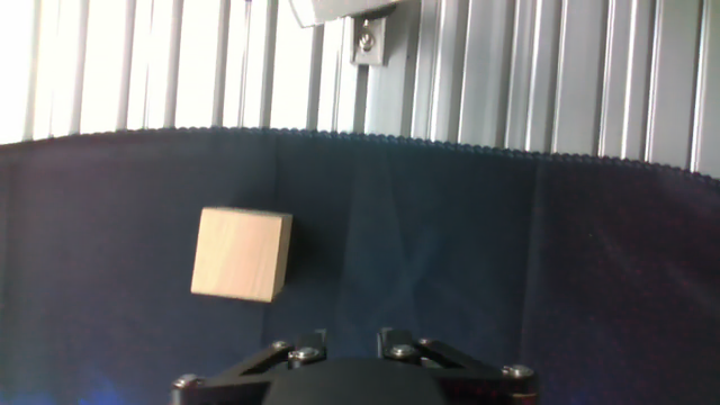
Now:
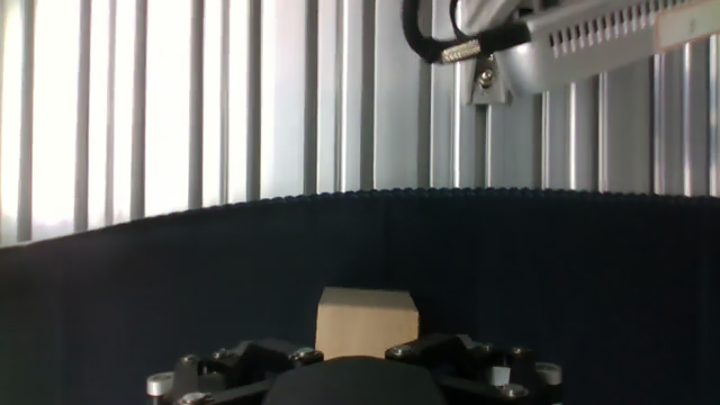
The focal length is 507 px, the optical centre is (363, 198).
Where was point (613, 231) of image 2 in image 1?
[461, 178]
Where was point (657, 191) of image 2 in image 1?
[503, 147]
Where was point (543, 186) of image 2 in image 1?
[408, 136]
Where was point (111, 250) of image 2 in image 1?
[49, 158]
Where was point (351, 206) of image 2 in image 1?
[247, 139]
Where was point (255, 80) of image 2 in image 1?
[179, 29]
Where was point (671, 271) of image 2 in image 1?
[506, 215]
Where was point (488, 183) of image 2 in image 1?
[363, 131]
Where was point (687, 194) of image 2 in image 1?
[527, 152]
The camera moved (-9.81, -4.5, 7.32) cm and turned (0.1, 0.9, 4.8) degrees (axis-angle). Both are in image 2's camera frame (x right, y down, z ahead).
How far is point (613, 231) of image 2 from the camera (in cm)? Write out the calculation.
Match in image 1: (461, 178)
Lens distortion: small
With the camera's turn undone = (461, 178) rotated by (-0.1, -0.9, -4.8) degrees = (451, 171)
Shift in x = 451 - 613 = -162 px
Pixels from centre = 451 - 363 = 88 px
Depth = (focal length * move right - pixels from centre * move ahead) / shift = (507 * (-9.81) - 88 * 7.32) / (-162) = (-4973.67 - 644.16) / (-162) = -5617.83 / (-162) = 34.7 cm
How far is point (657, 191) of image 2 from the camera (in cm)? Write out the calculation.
Match in image 1: (503, 147)
Lens distortion: small
With the camera's turn undone = (503, 147) rotated by (-0.1, -0.9, -4.8) degrees = (490, 137)
Shift in x = 490 - 657 = -167 px
Pixels from centre = 490 - 363 = 127 px
Depth = (focal length * move right - pixels from centre * move ahead) / shift = (507 * (-9.81) - 127 * 7.32) / (-167) = (-4973.67 - 929.64) / (-167) = -5903.31 / (-167) = 35.3 cm
